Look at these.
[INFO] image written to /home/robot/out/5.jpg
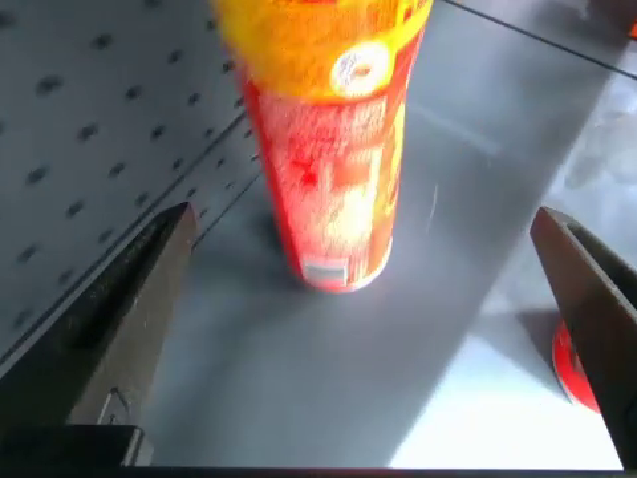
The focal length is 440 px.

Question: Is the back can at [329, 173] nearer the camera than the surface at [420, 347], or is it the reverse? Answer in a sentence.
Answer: The back can at [329, 173] is closer.

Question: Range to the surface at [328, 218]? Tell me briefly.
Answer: 17.1 centimetres.

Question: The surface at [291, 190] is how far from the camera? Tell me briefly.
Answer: About 15.8 centimetres.

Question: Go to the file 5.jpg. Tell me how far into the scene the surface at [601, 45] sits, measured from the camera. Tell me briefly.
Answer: 35.1 centimetres, roughly.

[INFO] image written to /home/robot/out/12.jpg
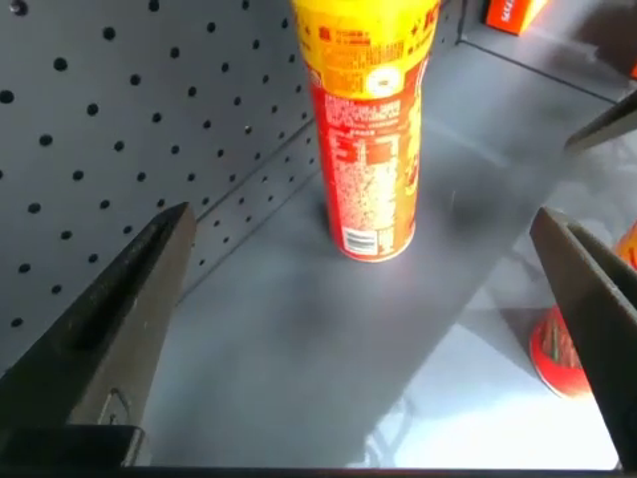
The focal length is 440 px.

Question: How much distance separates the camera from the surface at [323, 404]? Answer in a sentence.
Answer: It's roughly 27.3 centimetres from the lens.

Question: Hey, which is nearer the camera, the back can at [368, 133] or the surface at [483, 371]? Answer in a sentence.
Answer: It looks like the back can at [368, 133] is nearer.

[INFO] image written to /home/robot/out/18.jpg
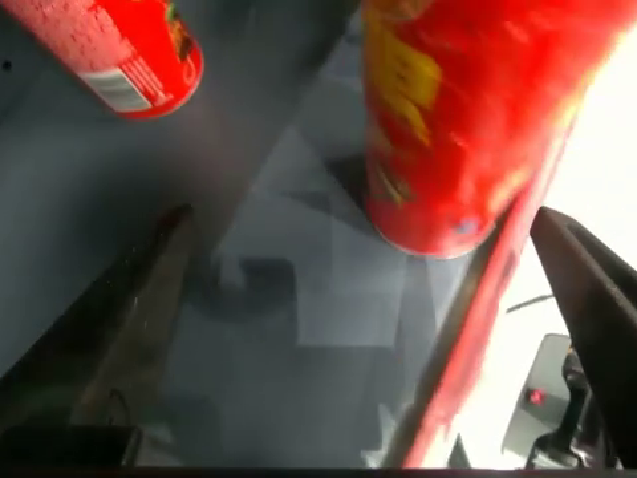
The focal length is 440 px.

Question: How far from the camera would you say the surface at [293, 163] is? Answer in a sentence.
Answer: That's 23.1 centimetres.

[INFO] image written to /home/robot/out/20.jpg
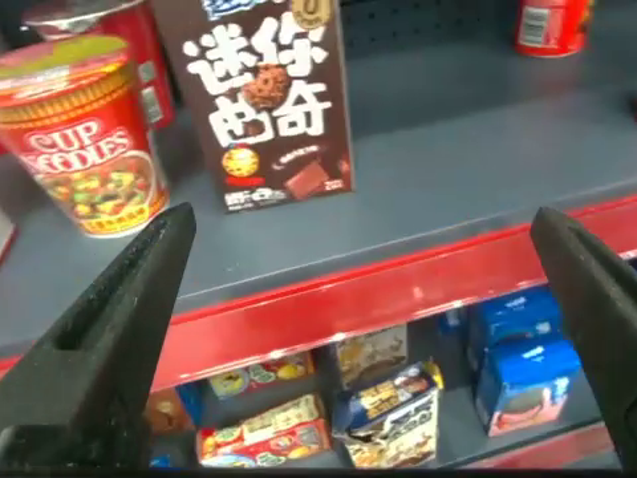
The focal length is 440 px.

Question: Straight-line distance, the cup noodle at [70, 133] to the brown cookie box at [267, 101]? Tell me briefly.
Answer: About 10.3 centimetres apart.

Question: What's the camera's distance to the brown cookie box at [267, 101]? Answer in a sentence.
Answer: I'd estimate 23.7 centimetres.

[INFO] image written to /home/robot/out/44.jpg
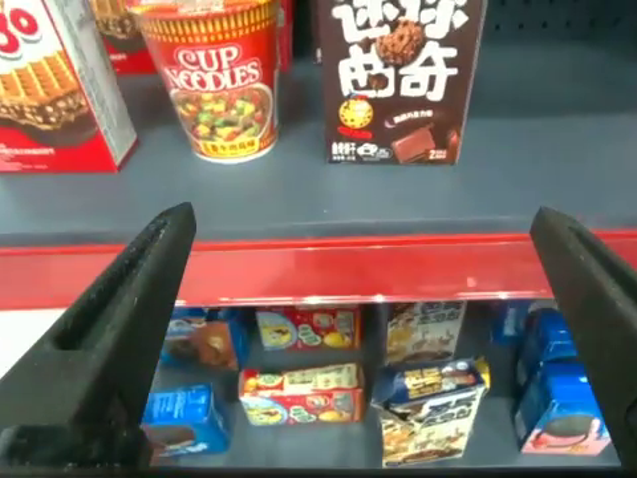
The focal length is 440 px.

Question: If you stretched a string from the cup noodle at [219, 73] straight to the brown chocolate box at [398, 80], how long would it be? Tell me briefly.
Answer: 10.5 centimetres

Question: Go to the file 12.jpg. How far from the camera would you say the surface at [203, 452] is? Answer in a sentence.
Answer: The surface at [203, 452] sits about 26.6 centimetres away.

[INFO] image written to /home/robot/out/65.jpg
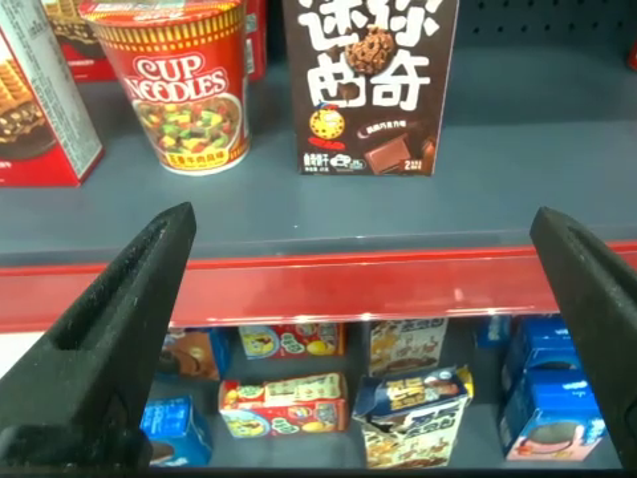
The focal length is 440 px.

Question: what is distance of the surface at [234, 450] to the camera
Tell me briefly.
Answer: Around 54.6 centimetres.

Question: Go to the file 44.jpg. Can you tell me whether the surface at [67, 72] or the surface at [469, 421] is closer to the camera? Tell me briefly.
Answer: Closer: the surface at [67, 72]

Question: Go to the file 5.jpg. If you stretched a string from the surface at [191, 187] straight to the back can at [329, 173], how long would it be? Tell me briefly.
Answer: Roughly 12.2 centimetres in a straight line.

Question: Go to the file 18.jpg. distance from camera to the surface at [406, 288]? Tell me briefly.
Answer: 20.4 centimetres or so.

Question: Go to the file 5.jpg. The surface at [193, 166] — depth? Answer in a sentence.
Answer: That's 23.2 centimetres.

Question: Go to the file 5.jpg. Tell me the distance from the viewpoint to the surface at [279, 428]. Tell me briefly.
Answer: Roughly 22.1 centimetres.

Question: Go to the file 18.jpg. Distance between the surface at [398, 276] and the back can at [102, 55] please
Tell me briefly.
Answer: Looks like 17.3 centimetres.

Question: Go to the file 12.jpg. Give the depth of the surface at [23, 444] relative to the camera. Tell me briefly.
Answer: 6.2 centimetres or so.

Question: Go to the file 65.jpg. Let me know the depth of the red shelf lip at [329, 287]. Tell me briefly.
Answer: Around 23.7 centimetres.

